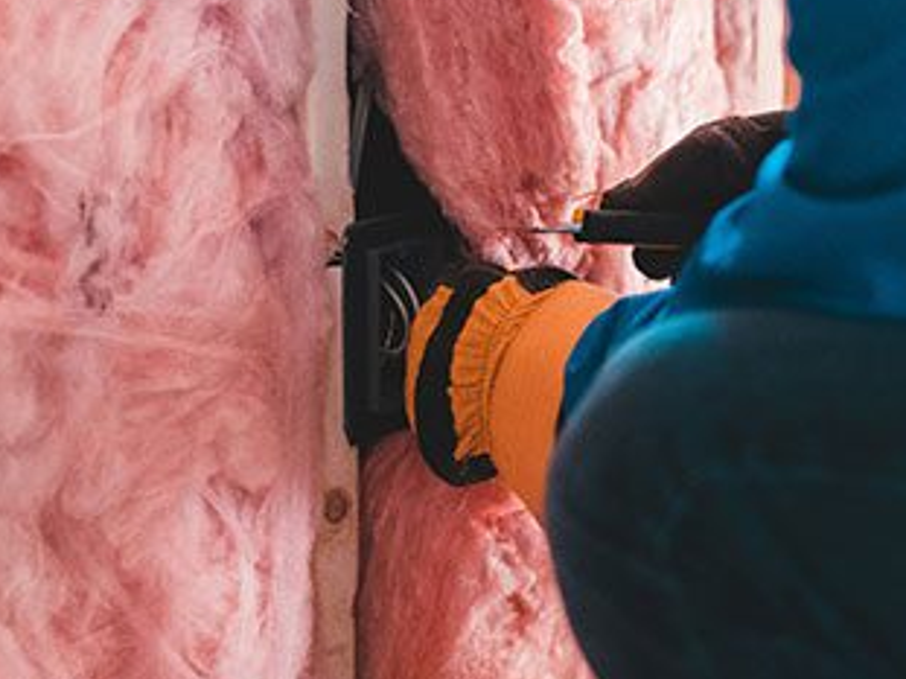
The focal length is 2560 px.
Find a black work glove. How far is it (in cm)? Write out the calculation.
Location: (697, 179)
Opposite edges: (633, 252), (785, 112)
Apparent size = √((785 - 633)² + (252 - 112)²) = 207 px
Real size ≈ 10.0 cm
Distance = focal length × real size / apparent size = 2560 × 10.0 / 207 = 123.7 cm
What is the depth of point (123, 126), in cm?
114.3
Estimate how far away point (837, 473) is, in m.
0.882
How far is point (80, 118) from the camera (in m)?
1.126
